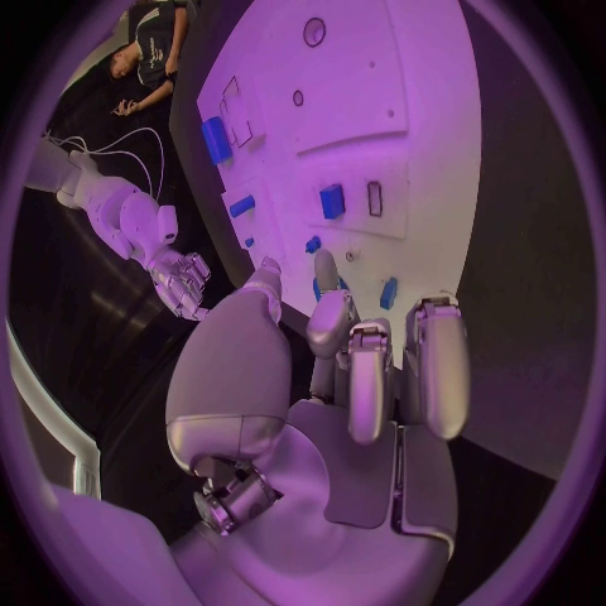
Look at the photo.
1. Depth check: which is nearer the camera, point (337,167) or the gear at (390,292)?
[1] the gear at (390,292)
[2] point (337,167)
2
